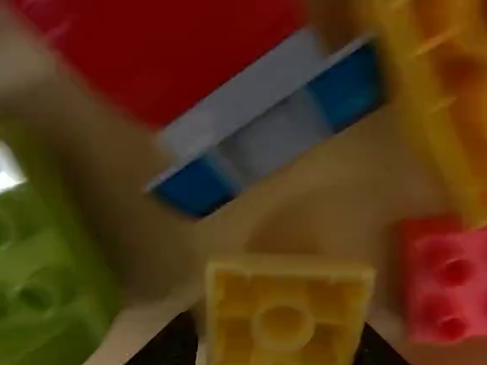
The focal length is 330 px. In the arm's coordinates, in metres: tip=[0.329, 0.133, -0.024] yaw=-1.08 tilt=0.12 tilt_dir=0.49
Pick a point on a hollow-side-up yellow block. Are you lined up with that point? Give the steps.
Hollow-side-up yellow block: pixel (456, 53)
Spot straight below the gripper: (264, 327)
Gap right in the image: about 0.029 m
Gap up in the image: about 0.069 m
Image right, in the arm's axes = (cos(yaw), sin(yaw)) = (cos(-1.08), sin(-1.08)) = (0.471, -0.882)
Image up, in the arm's axes = (-sin(yaw), cos(yaw)) = (0.882, 0.471)
Move = gap right * image right + gap up * image up = 0.029 * (0.471, -0.882) + 0.069 * (0.882, 0.471) = (0.075, 0.007) m
Goal = tip + move = (0.329, 0.133) + (0.075, 0.007) = (0.404, 0.140) m
Length of the move = sqrt(0.075^2 + 0.007^2) = 0.075 m
Lined up (within 0.02 m)? 0.075 >= 0.02, so no
